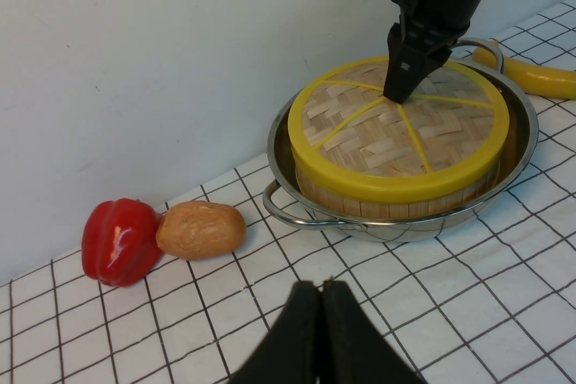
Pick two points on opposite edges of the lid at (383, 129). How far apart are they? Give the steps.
Actual span ≈ 20.5 cm
Edge pixels: (288, 124), (505, 137)
Apparent span = sqrt((505 - 288)^2 + (137 - 124)^2) = 217 px
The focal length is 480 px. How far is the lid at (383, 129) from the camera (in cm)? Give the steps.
Distance from the camera = focal length * actual span / apparent span = 480 * 20.5 / 217 = 45.3 cm
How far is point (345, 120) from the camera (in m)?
0.472
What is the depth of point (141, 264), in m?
0.493
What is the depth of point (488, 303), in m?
0.422
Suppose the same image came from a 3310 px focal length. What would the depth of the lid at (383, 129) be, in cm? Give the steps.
Distance from the camera = focal length * actual span / apparent span = 3310 * 20.5 / 217 = 312.7 cm
